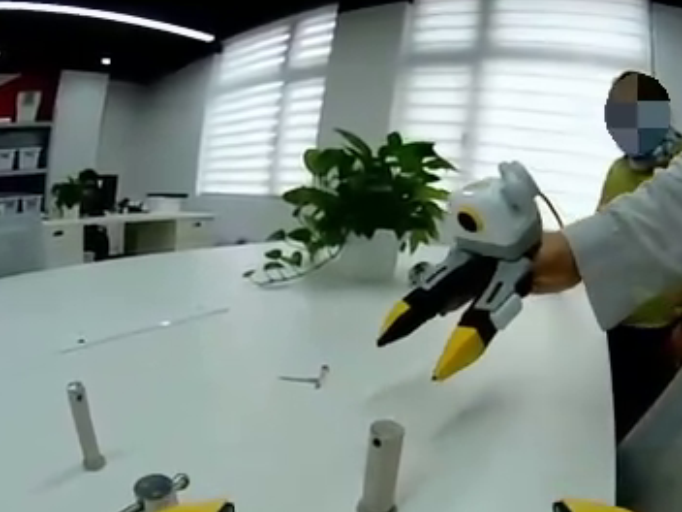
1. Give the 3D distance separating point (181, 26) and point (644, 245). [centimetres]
433.6 cm
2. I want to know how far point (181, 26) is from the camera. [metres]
3.428 m
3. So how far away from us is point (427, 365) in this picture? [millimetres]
470 mm
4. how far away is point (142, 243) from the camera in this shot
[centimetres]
341.3 cm
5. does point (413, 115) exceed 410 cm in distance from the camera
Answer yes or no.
No
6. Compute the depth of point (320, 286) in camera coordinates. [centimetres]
86.8 cm
